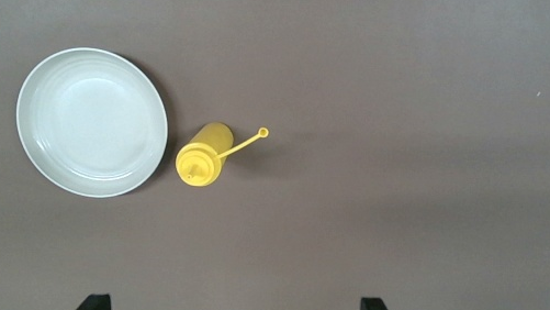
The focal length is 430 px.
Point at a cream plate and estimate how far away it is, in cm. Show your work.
Position in the image: (90, 111)
Opposite edges: (17, 123), (166, 123)
Span in pixels = 166 - 17 = 149 px
Actual span ≈ 19.6 cm
Distance = focal length * actual span / span in pixels = 430 * 19.6 / 149 = 56.6 cm
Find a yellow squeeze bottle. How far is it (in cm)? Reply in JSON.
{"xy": [202, 156], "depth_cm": 43.0}
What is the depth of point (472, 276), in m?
0.626
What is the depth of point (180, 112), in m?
0.572
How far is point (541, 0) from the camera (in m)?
0.531
